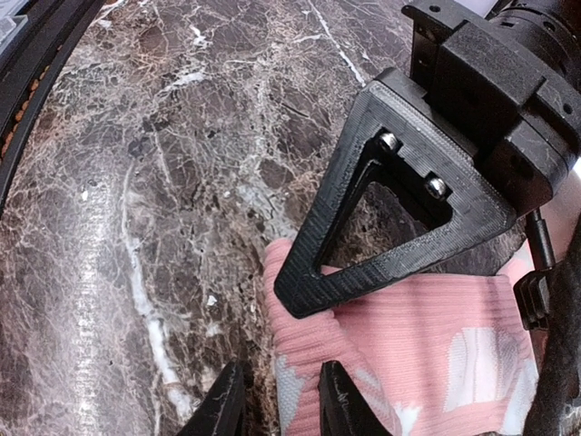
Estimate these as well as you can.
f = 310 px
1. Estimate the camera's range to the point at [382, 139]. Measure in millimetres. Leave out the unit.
92
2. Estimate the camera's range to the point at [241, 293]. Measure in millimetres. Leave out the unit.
119
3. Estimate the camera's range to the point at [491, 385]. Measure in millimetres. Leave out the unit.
118
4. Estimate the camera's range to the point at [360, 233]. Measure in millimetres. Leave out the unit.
148
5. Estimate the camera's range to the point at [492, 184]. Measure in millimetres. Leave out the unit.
76
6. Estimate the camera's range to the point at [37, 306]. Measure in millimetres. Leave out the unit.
90
